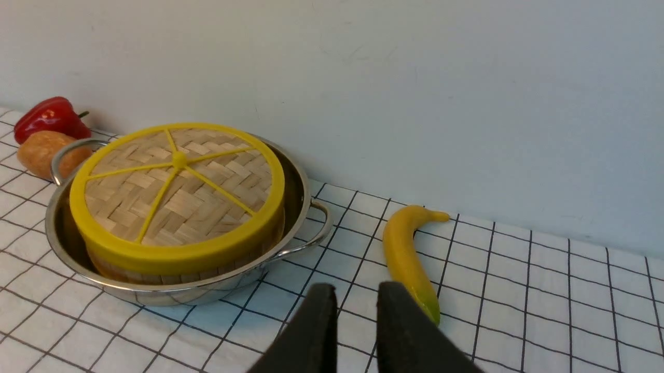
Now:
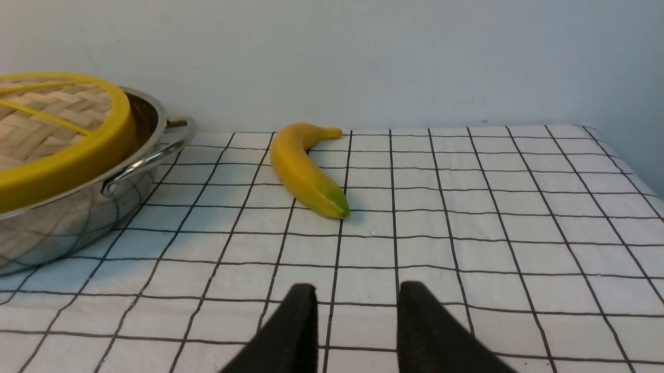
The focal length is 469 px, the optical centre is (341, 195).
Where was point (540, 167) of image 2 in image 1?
[625, 310]
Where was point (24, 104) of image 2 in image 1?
[210, 177]
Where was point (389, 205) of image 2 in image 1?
[475, 317]
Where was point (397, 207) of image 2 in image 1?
[482, 322]
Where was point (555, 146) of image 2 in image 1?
[648, 287]
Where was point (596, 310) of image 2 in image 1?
out of view
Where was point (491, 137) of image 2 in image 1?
[588, 258]
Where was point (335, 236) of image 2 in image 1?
hidden
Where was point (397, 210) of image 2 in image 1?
[481, 325]
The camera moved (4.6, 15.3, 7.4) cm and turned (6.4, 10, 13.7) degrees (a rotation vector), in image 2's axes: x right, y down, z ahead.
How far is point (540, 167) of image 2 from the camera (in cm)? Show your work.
Match in image 1: (625, 310)
Lens distortion: small
With the camera's turn undone = (625, 310) rotated by (-6.4, -10, -13.7) degrees = (552, 296)
Shift in y = 296 - 167 = 129 px
Pixels from centre = 296 - 195 = 101 px
Depth = (focal length * move down - pixels from centre * move ahead) / shift = (469 * 15.3 - 101 * 7.4) / 129 = (7175.7 - 747.4) / 129 = 6428.3 / 129 = 49.8 cm
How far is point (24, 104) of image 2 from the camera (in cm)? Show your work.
Match in image 1: (210, 177)
Lens distortion: small
With the camera's turn undone = (210, 177) rotated by (-6.4, -10, -13.7) degrees = (122, 274)
Shift in y = 274 - 104 = 170 px
Pixels from centre = 274 - 195 = 79 px
Depth = (focal length * move down - pixels from centre * move ahead) / shift = (469 * 15.3 - 79 * 7.4) / 170 = (7175.7 - 584.6) / 170 = 6591.1 / 170 = 38.8 cm
